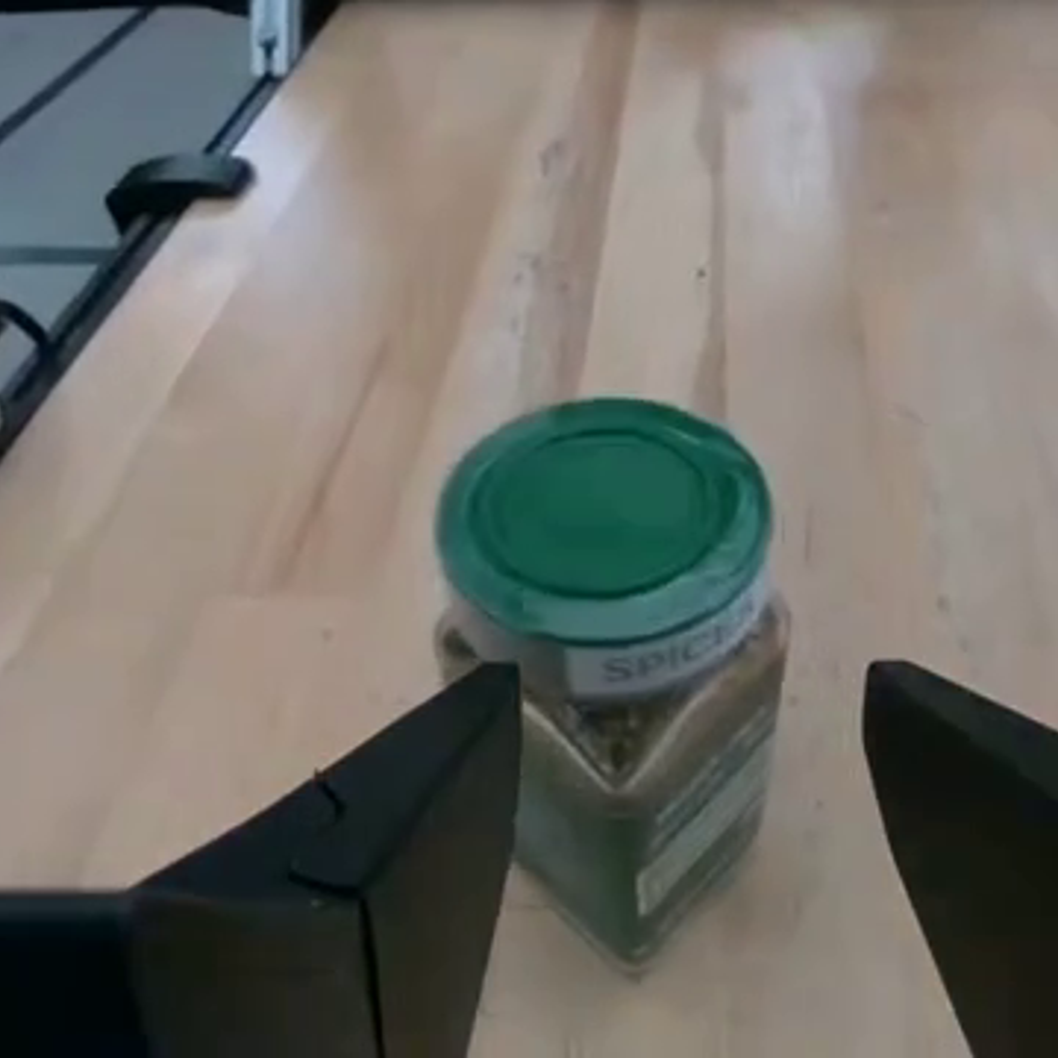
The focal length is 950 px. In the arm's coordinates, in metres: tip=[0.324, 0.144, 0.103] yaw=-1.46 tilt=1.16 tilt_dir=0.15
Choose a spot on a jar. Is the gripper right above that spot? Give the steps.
Jar: at (612, 671)
Going straight down, the gripper lands at: (709, 1015)
Error right in the image ≈ -0.009 m
Error up in the image ≈ 0.006 m
Image right, in the arm's axes = (cos(yaw), sin(yaw)) = (cos(-1.46), sin(-1.46)) = (0.111, -0.994)
Image up, in the arm's axes = (-sin(yaw), cos(yaw)) = (0.994, 0.111)
Move = error right * image right + error up * image up = -0.009 * (0.111, -0.994) + 0.006 * (0.994, 0.111) = (0.005, 0.010) m
Target = tip + move = (0.324, 0.144) + (0.005, 0.010) = (0.329, 0.154) m
Distance to move = sqrt(0.005^2 + 0.010^2) = 0.011 m
Lined up (within 0.02 m)? 0.011 < 0.02, so yes
